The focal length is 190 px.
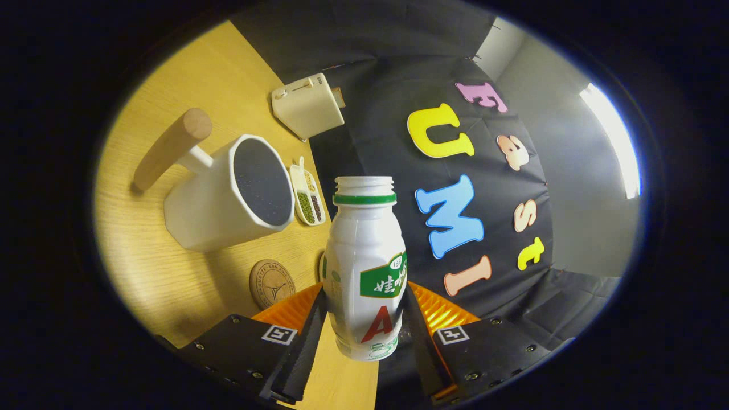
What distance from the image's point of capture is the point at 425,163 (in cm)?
85.0

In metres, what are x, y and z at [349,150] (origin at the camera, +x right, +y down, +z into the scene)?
(-0.094, -0.348, 0.871)

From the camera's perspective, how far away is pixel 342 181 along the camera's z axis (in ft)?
0.345

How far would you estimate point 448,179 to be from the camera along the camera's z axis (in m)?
0.840

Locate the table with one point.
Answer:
[171,273]

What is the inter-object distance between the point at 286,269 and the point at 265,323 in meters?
0.212

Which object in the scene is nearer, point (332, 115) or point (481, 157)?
point (332, 115)

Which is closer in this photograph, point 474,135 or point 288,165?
point 288,165

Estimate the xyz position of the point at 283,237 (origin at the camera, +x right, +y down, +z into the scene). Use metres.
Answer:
(-0.151, 0.050, 0.303)

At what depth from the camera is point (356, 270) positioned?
98mm

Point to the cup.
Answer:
[228,197]

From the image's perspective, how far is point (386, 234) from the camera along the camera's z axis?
0.104 meters

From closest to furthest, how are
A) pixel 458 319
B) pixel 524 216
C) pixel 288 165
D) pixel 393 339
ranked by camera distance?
pixel 458 319, pixel 393 339, pixel 288 165, pixel 524 216

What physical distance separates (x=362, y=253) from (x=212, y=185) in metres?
0.103

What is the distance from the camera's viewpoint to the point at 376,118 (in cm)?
87.8

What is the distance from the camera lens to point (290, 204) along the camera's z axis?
0.147 metres

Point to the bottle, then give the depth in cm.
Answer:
(365, 267), 9.8 cm

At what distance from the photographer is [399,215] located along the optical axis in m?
0.840

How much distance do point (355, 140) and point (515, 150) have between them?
38.91 inches

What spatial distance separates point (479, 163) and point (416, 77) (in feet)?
2.546
